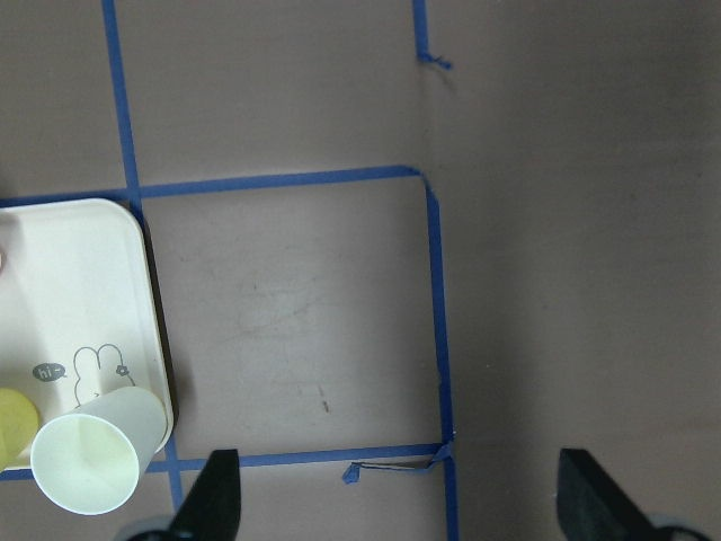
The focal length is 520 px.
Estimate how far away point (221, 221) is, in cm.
42.5
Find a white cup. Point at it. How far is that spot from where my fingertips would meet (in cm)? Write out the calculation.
Where the fingertips would meet: pixel (403, 460), depth ≈ 16.0 cm
White cup: pixel (91, 455), depth ≈ 42.3 cm
Ahead = object depth - fingertip depth = 42.3 - 16.0 = 26.3 cm
Right of the fingertips ≈ -23.3 cm
Down from the fingertips ≈ 9.1 cm
Straight-line distance = √(ahead² + right² + down²) = √(26.3² + (-23.3)² + 9.1²) = 36.3 cm
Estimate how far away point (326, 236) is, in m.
0.426
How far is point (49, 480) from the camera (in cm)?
38.0
